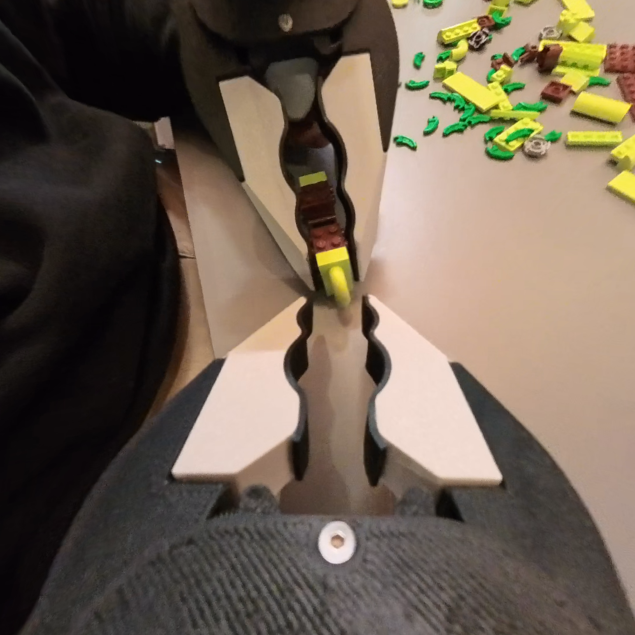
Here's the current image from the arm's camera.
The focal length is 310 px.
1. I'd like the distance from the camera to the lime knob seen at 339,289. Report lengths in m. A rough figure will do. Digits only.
0.16
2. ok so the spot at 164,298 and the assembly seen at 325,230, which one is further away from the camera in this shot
spot at 164,298
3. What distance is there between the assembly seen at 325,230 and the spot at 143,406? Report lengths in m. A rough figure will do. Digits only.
0.15
